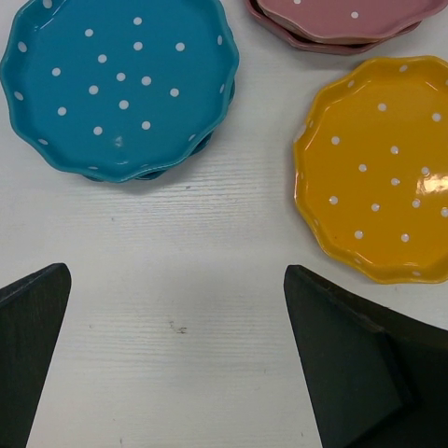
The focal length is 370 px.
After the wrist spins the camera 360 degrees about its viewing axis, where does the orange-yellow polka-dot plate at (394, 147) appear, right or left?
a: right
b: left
a
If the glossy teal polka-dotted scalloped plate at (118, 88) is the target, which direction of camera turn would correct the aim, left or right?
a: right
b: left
b
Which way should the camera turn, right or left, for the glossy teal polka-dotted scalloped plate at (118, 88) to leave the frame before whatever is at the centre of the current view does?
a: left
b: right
b
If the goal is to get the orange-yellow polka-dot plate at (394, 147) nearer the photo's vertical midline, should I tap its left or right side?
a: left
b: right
b
